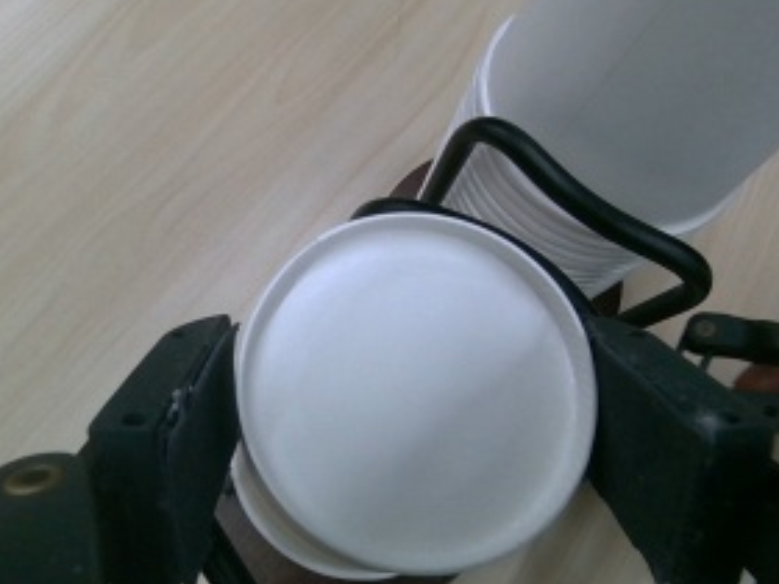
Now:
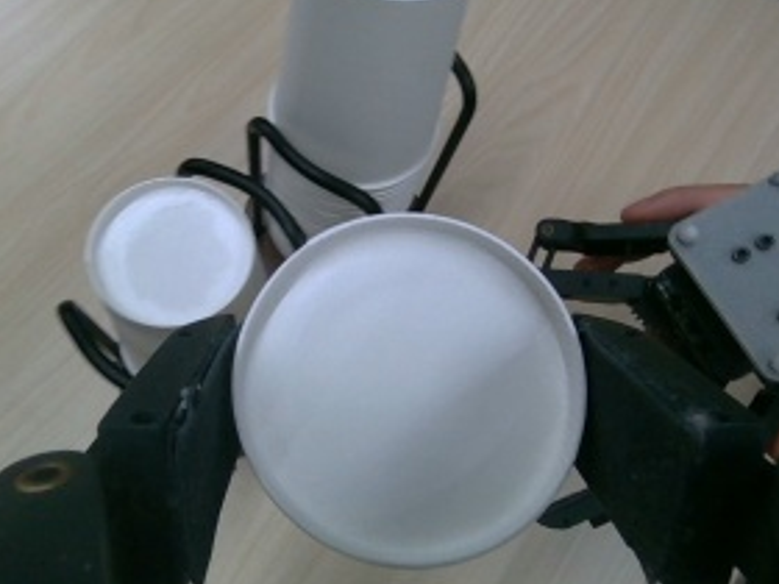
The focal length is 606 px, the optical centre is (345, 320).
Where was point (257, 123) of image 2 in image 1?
[481, 125]
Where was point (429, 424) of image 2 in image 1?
moved
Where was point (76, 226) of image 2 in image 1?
[134, 268]
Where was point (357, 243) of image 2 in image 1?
moved
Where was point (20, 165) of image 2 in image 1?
[54, 182]
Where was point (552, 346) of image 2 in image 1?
moved
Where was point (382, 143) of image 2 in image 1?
[719, 158]
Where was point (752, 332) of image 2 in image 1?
out of view
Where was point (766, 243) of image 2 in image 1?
out of view
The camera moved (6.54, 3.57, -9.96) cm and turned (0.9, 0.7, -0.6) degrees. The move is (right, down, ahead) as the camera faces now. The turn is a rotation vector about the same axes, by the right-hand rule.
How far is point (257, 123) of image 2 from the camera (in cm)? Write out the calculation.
Match in image 1: (481, 125)
Lens distortion: small
Corrected for the turn = (481, 125) rotated by (-0.9, -0.7, 0.6) degrees = (475, 137)
Disparity in x = 475 - 257 = 218 px
Pixels from centre = 475 - 345 = 130 px
Depth = (focal length * move right - pixels from centre * move ahead) / disparity = (606 * 6.54 - 130 * (-9.96)) / 218 = (3963.24 - (-1294.8)) / 218 = 5258.04 / 218 = 24.1 cm
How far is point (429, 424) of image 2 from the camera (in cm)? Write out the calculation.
Match in image 1: it moved, so can't triangulate
Depth: about 8.9 cm
